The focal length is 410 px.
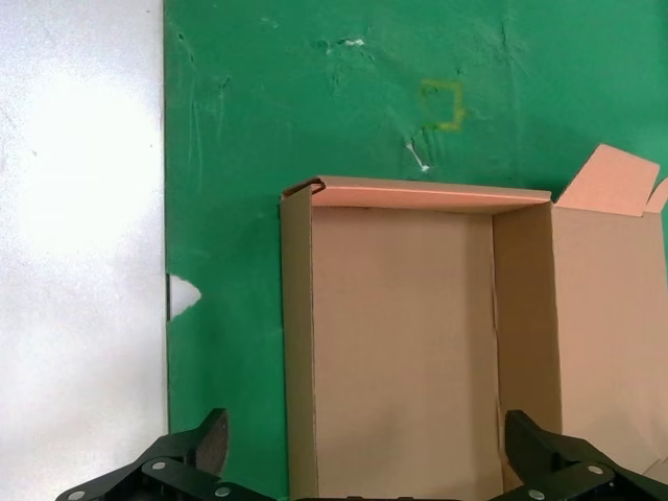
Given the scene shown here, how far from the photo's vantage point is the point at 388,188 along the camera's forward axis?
8.57 inches

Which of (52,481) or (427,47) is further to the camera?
(427,47)

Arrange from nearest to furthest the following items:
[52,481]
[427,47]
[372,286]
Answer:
[52,481] → [372,286] → [427,47]

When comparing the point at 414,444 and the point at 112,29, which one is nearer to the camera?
the point at 112,29

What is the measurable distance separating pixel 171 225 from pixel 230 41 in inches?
4.51

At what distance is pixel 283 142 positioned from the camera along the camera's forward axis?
0.824ft

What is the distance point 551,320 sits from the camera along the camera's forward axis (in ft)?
0.929

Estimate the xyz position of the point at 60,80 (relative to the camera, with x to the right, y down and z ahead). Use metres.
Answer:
(-0.139, -0.087, 0.203)

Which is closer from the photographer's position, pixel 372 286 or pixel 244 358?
pixel 244 358

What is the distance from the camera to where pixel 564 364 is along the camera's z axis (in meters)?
0.282

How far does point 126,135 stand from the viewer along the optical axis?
215 millimetres

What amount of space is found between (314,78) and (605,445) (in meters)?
0.341

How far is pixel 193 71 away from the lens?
0.755 ft

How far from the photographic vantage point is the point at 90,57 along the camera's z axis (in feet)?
0.686

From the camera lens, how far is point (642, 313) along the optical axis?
13.76 inches

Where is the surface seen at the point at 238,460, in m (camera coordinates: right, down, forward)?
(-0.056, 0.119, 0.233)

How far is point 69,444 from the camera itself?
201mm

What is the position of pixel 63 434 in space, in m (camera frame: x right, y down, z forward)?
(-0.135, 0.090, 0.200)

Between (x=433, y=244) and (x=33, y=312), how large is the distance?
24.2cm

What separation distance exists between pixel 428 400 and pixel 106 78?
281mm

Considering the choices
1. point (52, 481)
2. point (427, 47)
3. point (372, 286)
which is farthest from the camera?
point (427, 47)

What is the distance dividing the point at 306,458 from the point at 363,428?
5.8 cm
